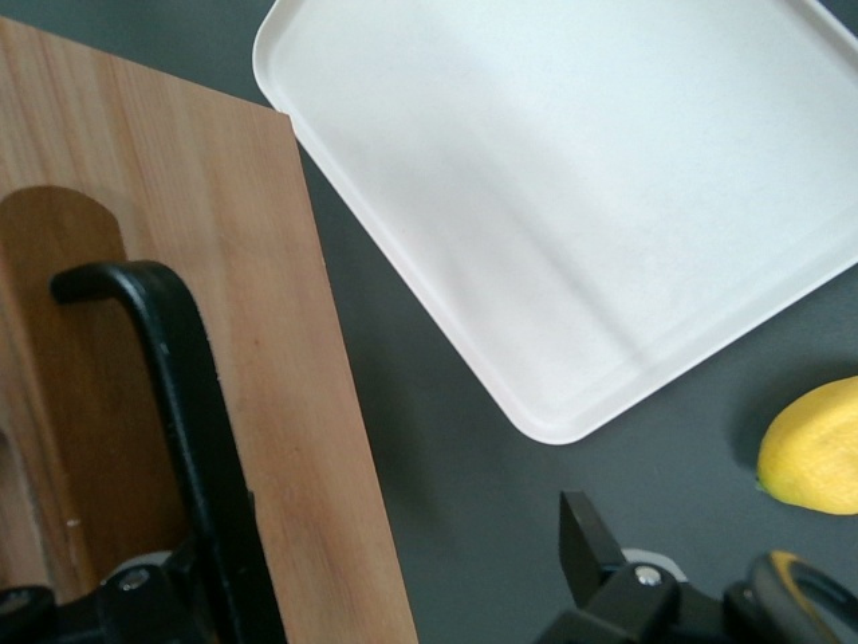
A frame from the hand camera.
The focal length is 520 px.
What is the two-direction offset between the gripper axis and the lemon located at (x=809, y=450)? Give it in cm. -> right by 19.6 centimetres, then down by 2.3 centimetres
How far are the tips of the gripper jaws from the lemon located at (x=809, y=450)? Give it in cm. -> 22.1 centimetres
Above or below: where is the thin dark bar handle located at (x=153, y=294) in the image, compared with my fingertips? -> above
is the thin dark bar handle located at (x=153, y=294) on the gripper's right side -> nope
